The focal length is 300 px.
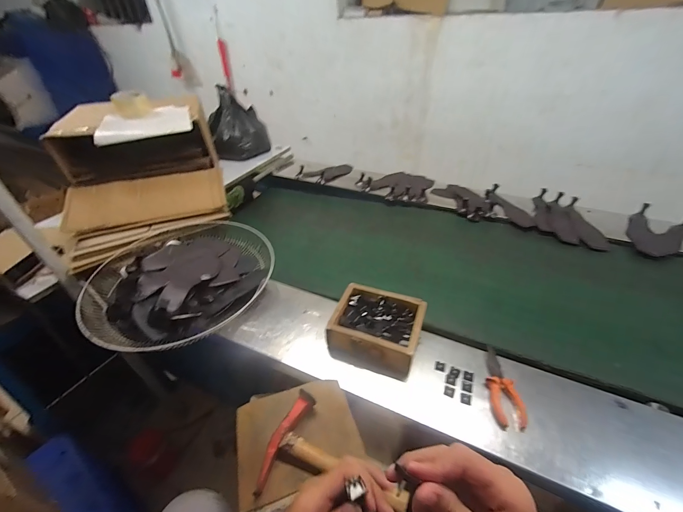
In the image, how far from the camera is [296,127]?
7.078 feet

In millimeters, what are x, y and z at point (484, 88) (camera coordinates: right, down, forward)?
(775, -909, 1606)

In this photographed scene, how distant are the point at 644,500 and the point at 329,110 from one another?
83.60 inches

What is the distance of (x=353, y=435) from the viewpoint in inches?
18.59

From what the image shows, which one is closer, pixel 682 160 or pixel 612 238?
pixel 612 238

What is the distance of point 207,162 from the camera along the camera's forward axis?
3.484ft

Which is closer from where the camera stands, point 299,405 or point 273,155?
point 299,405

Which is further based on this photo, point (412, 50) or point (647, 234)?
point (412, 50)

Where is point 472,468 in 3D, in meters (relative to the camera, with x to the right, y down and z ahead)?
(0.098, 0.160, 0.223)

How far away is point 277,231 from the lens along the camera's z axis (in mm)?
1017

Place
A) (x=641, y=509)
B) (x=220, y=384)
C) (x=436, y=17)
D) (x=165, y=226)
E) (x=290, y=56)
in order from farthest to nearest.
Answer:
(x=290, y=56) → (x=436, y=17) → (x=220, y=384) → (x=165, y=226) → (x=641, y=509)

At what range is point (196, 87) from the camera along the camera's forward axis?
88.70 inches

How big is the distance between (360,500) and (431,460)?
3.12 inches

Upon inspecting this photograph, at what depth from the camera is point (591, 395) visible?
0.542 m

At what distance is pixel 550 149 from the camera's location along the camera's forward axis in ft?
5.337

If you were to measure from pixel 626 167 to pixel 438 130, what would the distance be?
0.966m

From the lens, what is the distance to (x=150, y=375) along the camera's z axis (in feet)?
3.701

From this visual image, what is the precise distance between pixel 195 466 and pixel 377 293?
3.679 ft

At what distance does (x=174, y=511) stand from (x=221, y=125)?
1.362 meters

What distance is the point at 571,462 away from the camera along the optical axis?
0.472 m

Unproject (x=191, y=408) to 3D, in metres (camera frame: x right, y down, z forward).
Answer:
(-0.622, 0.633, 1.231)

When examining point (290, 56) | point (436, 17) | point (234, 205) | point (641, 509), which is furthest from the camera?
point (290, 56)

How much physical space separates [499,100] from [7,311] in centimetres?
215.4
